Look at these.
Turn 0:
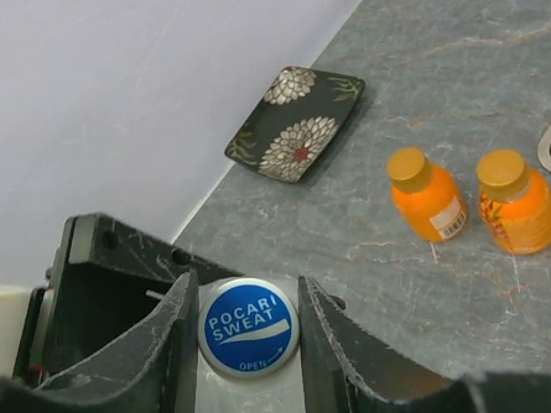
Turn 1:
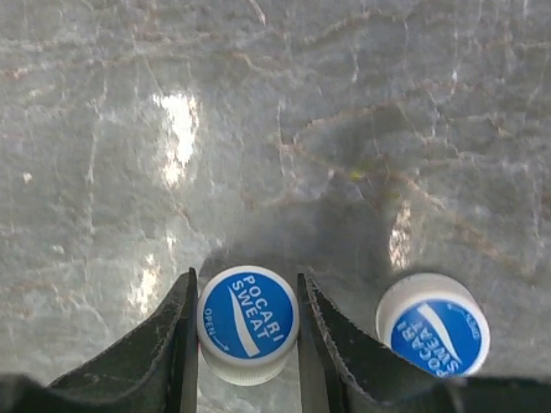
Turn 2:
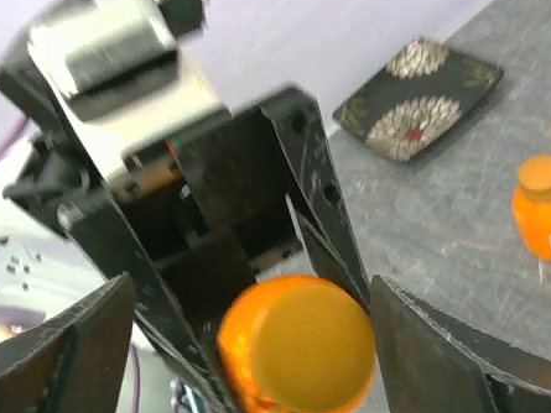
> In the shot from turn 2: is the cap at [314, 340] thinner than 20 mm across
nope
